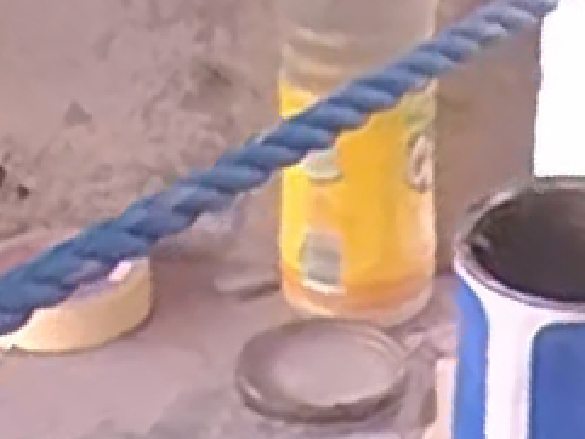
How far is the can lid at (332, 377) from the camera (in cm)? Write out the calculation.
Edge pixels: (235, 370), (408, 370)
Actual size ≈ 8.7 cm
Apparent size = 408 − 235 = 173 px
Focal length ≈ 1590 px
Depth = focal length × actual size ÷ apparent size = 1590 × 8.7 ÷ 173 = 80.0 cm
